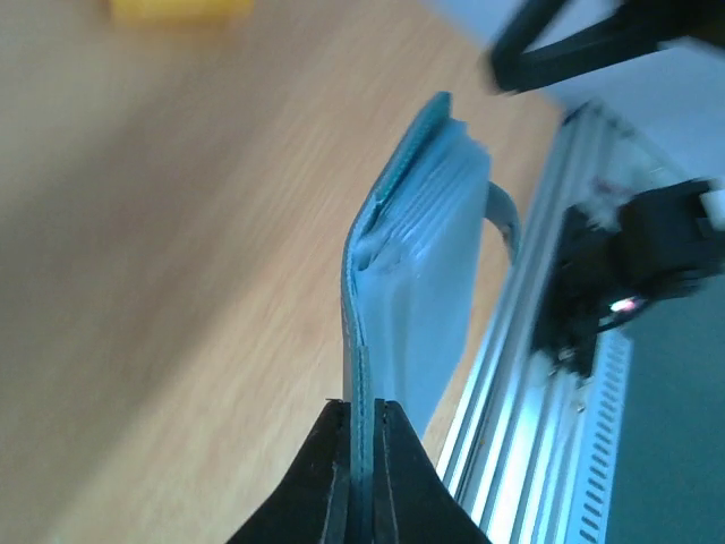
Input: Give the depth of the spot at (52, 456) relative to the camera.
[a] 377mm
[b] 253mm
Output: b
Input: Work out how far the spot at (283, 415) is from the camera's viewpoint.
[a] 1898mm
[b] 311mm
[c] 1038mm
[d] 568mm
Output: b
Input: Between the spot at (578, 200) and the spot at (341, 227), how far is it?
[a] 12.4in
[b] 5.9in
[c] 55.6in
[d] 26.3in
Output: a
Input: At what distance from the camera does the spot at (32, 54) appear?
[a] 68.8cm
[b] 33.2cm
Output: b
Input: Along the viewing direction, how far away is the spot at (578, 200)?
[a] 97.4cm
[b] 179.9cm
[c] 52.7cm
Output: c
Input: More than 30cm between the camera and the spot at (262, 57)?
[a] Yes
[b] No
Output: a
